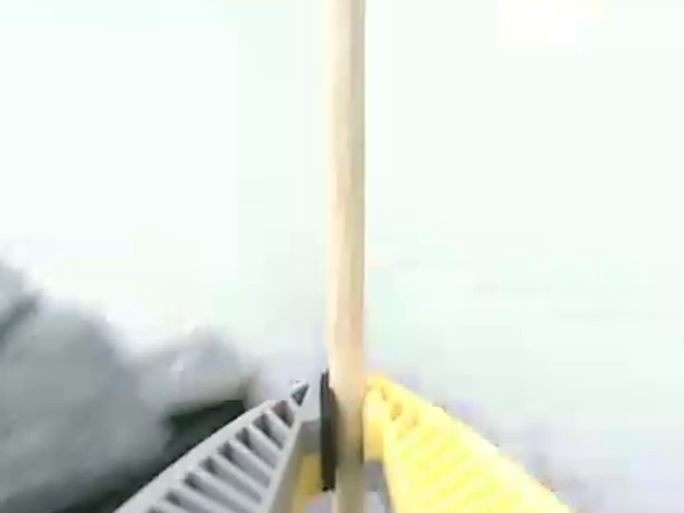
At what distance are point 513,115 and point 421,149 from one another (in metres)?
0.143

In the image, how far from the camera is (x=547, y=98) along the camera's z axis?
0.795m

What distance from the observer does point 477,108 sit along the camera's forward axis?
0.864 m

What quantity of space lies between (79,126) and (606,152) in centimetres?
104.2

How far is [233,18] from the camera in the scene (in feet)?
3.950

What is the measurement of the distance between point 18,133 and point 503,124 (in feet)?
3.584

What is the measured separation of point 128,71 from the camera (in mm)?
1354

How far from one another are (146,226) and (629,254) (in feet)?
2.987

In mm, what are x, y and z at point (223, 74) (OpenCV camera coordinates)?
(-194, -299, 1231)

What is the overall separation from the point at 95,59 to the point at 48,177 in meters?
0.268

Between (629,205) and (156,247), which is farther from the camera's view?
(156,247)

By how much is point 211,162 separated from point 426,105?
0.479m

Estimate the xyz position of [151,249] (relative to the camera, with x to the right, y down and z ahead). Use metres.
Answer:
(-0.350, -0.013, 1.385)

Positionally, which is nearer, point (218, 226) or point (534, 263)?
point (534, 263)

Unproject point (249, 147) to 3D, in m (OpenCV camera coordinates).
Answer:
(-0.151, -0.178, 1.222)

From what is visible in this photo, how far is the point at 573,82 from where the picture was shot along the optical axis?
2.523 ft

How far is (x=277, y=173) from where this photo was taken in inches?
47.04

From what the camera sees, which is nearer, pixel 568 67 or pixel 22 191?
pixel 568 67

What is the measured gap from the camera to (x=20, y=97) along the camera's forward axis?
1.521 metres

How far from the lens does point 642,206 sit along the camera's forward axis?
0.736m

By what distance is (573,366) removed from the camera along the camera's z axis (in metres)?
0.827
